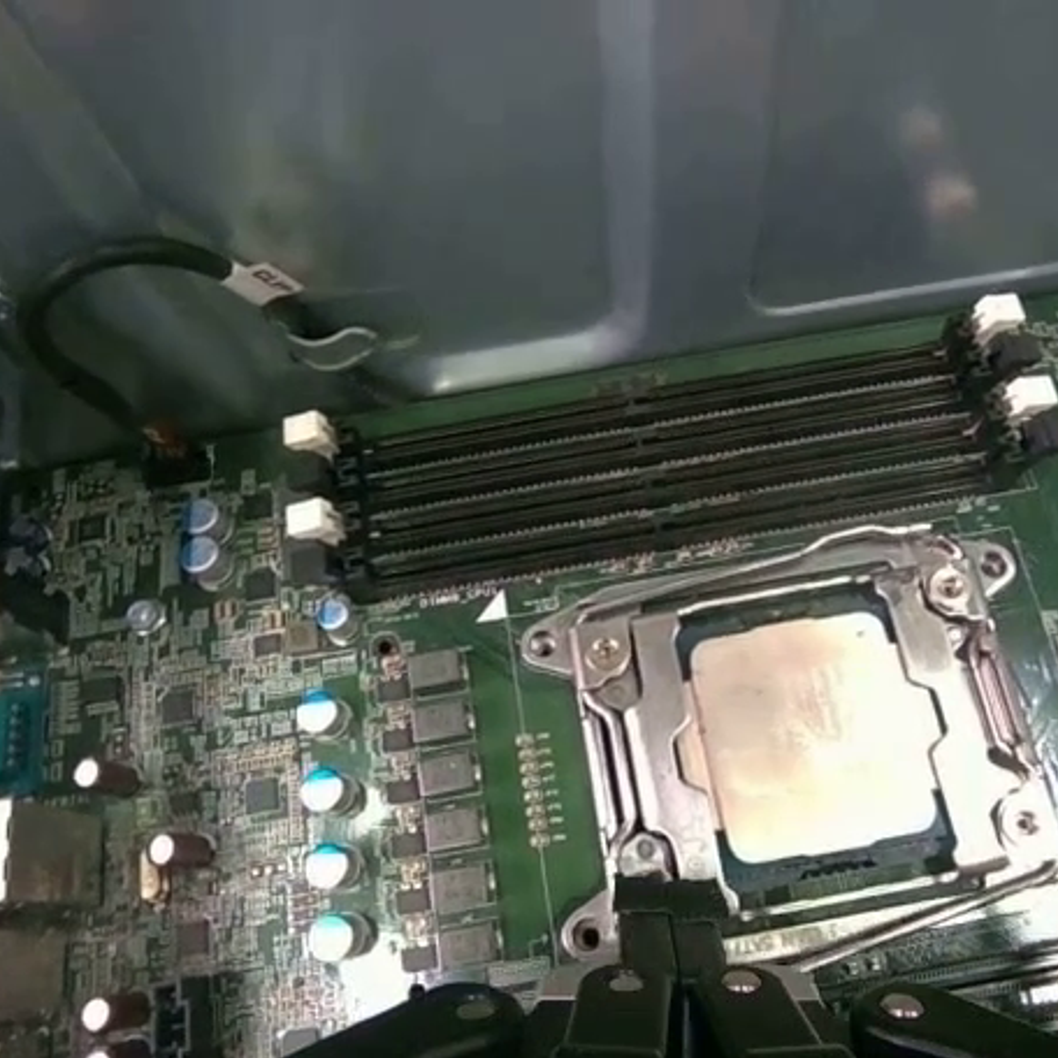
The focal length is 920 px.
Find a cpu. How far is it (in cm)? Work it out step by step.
Pixel: (813, 741)
Edge pixels: (792, 620), (843, 849)
Size in pixels = sqrt((843 - 792)^2 + (849 - 620)^2) = 235 px
Actual size ≈ 4.4 cm
Depth = focal length * actual size / size in pixels = 920 * 4.4 / 235 = 17.2 cm
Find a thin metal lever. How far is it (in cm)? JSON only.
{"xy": [959, 903], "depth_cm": 16.7}
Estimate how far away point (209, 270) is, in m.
0.17
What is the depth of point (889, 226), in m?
0.19
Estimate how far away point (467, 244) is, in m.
0.18
